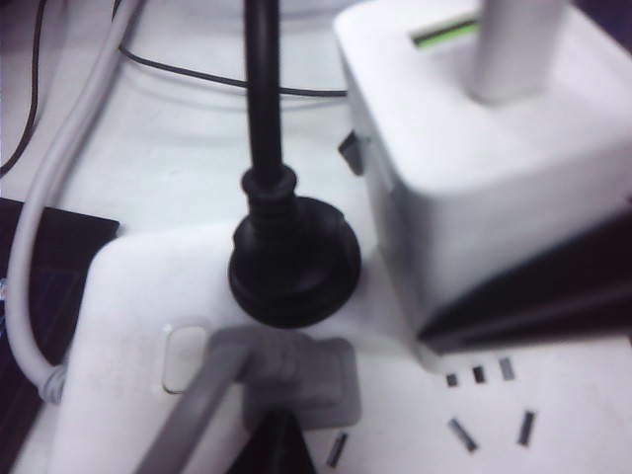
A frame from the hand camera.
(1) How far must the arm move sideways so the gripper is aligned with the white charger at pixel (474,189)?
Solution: 1.0 inches right, more or less.
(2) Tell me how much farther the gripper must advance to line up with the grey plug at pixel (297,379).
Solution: 0.3 inches in the pointing direction.
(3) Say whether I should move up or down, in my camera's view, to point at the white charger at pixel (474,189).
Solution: Move up in the image.
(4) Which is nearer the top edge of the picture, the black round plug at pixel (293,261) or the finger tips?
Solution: The black round plug at pixel (293,261) is closer to the top edge than the finger tips.
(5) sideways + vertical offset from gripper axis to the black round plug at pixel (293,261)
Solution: 0.1 inches right and 1.0 inches up should do it.
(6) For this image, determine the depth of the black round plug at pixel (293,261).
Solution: I'd estimate 4.1 inches.
